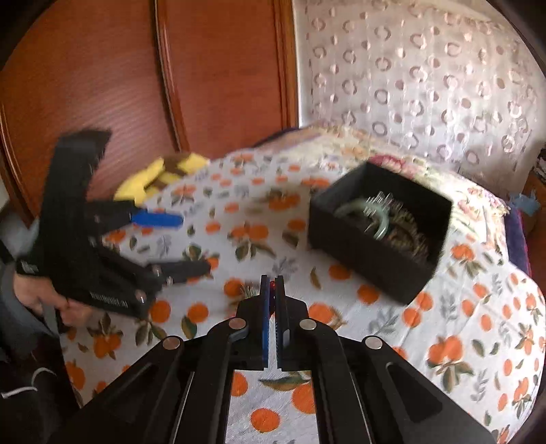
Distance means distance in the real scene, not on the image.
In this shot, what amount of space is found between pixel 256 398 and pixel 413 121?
2.052 meters

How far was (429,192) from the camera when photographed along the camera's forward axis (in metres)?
0.193

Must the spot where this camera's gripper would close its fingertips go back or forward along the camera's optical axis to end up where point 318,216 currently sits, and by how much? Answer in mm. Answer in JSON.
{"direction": "forward", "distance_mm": 57}

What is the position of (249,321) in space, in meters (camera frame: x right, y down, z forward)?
(-0.009, 0.038, 0.082)

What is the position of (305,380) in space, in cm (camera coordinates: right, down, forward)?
(2.5, 11.1, 12.6)

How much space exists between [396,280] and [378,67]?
6.542ft

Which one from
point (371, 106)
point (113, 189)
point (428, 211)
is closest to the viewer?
point (428, 211)

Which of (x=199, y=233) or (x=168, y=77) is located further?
(x=168, y=77)

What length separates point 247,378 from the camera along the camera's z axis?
130 mm

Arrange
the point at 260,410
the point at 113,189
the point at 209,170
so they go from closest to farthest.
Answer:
the point at 260,410 < the point at 209,170 < the point at 113,189

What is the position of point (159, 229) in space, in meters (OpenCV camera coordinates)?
(-0.157, -0.002, 0.263)

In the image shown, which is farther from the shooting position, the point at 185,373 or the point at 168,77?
the point at 168,77

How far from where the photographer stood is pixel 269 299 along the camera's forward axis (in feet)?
0.335

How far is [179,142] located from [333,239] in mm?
814

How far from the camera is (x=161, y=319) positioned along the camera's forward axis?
0.167 meters

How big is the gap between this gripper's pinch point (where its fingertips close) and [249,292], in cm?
6.4

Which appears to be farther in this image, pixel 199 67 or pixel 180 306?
pixel 199 67

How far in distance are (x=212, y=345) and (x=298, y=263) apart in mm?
150

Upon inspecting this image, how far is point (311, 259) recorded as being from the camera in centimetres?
20.9

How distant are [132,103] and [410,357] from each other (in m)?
0.962

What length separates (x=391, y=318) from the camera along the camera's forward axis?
0.498ft

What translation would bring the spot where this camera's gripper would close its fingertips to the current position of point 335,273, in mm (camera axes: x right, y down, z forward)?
(60, 5, 64)

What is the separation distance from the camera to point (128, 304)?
0.099 meters

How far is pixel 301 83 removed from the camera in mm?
1819

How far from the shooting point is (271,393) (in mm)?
120

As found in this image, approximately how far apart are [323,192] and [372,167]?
0.334 ft

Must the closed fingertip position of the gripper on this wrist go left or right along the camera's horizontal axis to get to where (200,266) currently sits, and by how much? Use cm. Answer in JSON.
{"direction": "left", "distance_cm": 5.9}
